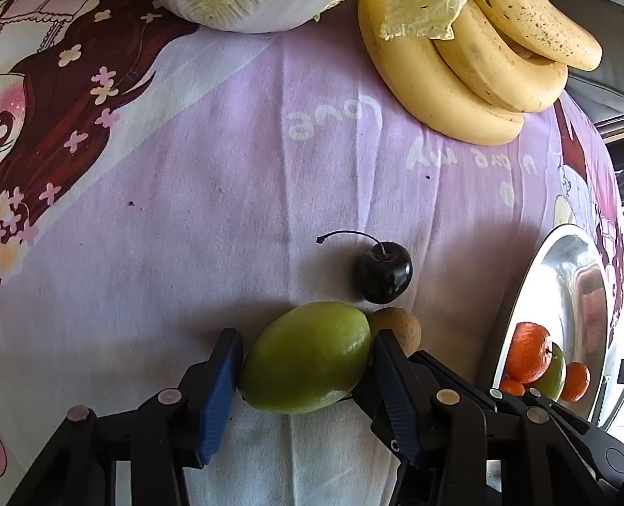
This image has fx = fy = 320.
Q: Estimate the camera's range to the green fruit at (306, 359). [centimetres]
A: Roughly 10.1 cm.
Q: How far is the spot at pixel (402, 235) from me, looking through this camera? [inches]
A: Roughly 6.0 in from the viewpoint.
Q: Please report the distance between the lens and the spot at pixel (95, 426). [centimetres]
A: Depth: 5.9 cm.
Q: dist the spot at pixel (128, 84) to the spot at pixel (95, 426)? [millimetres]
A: My estimate is 133 mm.
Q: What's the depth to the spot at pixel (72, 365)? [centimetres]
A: Estimated at 9.4 cm.
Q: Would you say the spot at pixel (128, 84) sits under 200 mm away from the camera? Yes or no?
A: Yes.
